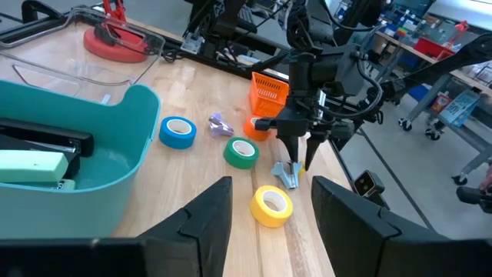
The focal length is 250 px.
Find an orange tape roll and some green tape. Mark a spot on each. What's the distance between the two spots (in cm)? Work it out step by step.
Orange tape roll: at (257, 135), depth ≈ 53.2 cm
Green tape: at (241, 152), depth ≈ 44.4 cm
Difference in the image plane ≈ 4.5 cm
Depth difference = 53.2 − 44.4 = 8.8 cm
Total distance = √(difference in the image plane² + depth difference²) = √(4.5² + 8.8²) = 9.9 cm
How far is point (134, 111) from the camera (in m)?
0.32
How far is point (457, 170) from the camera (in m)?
3.27
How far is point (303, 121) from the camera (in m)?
0.41
